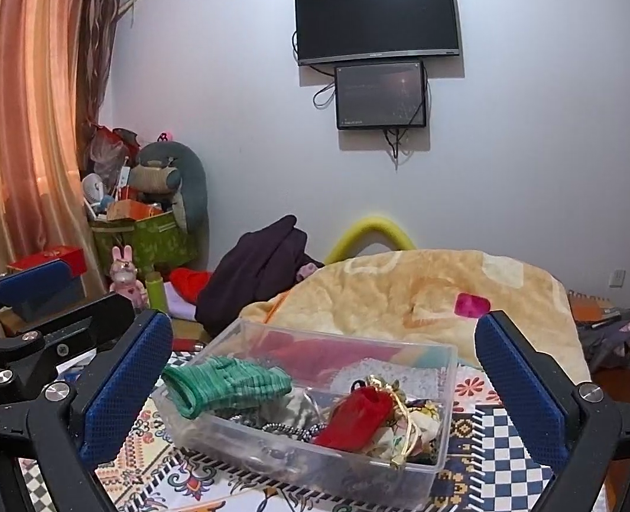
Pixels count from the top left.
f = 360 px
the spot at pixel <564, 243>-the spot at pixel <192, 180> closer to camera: the spot at pixel <564, 243>
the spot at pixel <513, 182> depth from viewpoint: 1.4 m
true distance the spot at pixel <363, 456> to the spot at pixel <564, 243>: 1.6 m
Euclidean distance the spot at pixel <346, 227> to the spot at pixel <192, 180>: 0.8 m
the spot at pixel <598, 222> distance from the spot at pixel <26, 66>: 2.9 m
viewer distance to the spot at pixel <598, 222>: 1.3 m
